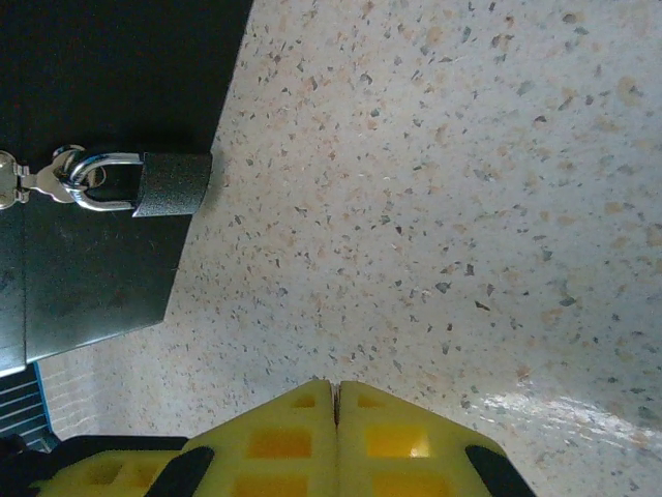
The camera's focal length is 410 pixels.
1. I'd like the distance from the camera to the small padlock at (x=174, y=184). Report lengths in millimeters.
Close to 163 mm.
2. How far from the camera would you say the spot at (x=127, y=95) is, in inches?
Approximately 5.5 in.
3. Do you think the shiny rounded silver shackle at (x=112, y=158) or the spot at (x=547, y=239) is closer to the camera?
Closer: the spot at (x=547, y=239)
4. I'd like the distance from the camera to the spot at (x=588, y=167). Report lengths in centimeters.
8.7 cm or so.
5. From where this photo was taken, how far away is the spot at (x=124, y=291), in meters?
0.206 m from the camera.
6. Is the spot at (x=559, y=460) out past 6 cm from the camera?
Yes.
